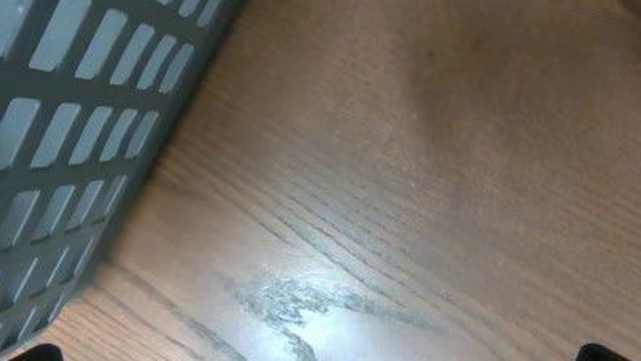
How much distance separates the camera from the spot at pixel (306, 115)? Tell me briefly. -> It's 0.285 meters away.
Which one is less deep in the scene, the spot at pixel (180, 158) or the spot at pixel (579, 140)? Tell me briefly. -> The spot at pixel (579, 140) is closest.
How much distance separates the camera from the spot at pixel (16, 128)? Tell me briefly. -> I'd say 0.161 meters.
Which is the far one, the spot at pixel (0, 197) or the spot at pixel (621, 118)? Tell me briefly. -> The spot at pixel (621, 118) is further away.
Depth to the spot at pixel (470, 175), please. Tell me briefly. -> Depth: 0.269 meters.
If you stretched a string from the spot at pixel (306, 115) straight to the spot at pixel (470, 175), how long would it be? Tell me briefly. -> My estimate is 0.093 meters.
Next, the distance between the spot at pixel (579, 140) and the spot at pixel (16, 128). Tell me briefly. -> Straight line: 0.245 meters.
